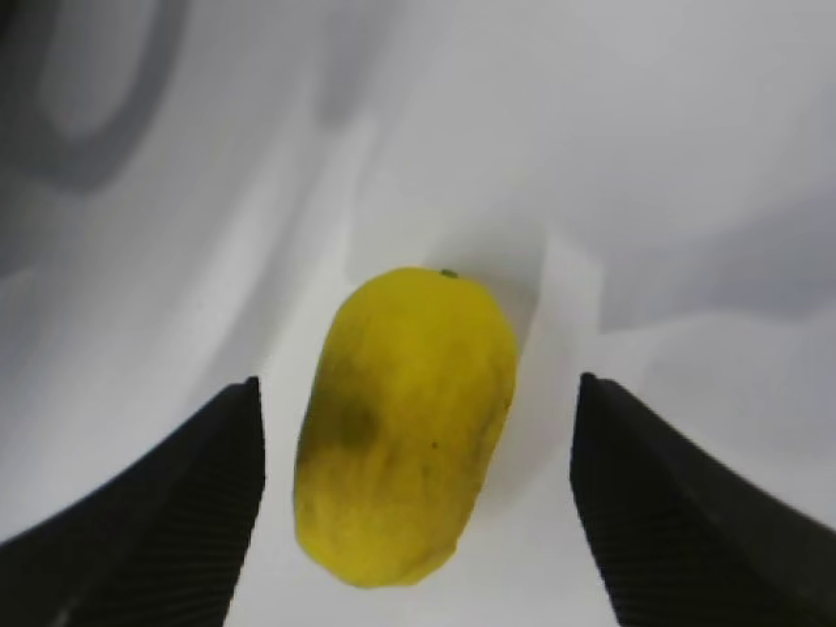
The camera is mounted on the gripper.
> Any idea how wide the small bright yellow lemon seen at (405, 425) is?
~3.7 centimetres
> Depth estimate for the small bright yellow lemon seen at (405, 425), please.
~11.2 centimetres
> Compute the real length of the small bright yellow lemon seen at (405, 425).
~6.2 centimetres
